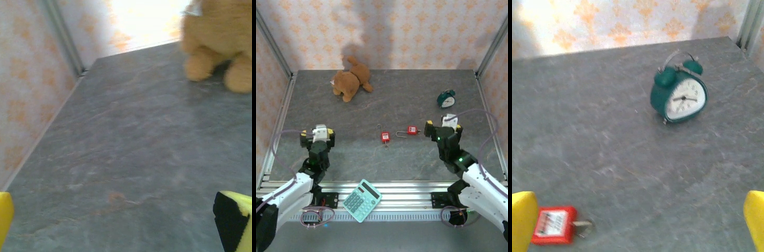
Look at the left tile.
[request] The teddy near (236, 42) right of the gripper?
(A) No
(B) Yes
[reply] (B) Yes
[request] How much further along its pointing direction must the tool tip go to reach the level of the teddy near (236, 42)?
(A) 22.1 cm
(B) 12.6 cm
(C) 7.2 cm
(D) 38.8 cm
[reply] (A) 22.1 cm
